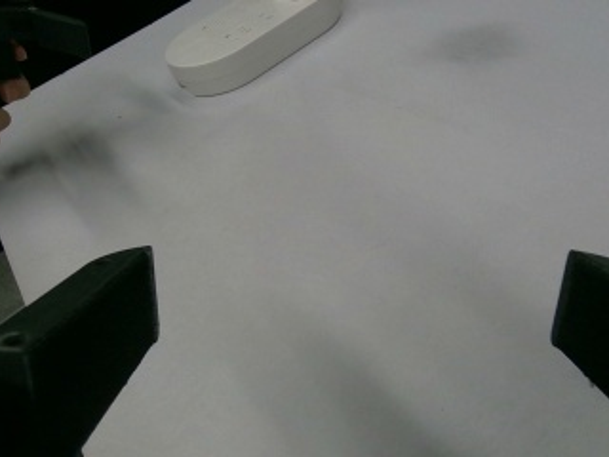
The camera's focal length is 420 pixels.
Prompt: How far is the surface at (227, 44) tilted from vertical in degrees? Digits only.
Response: 88

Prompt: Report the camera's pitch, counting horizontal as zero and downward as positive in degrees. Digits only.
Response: 47

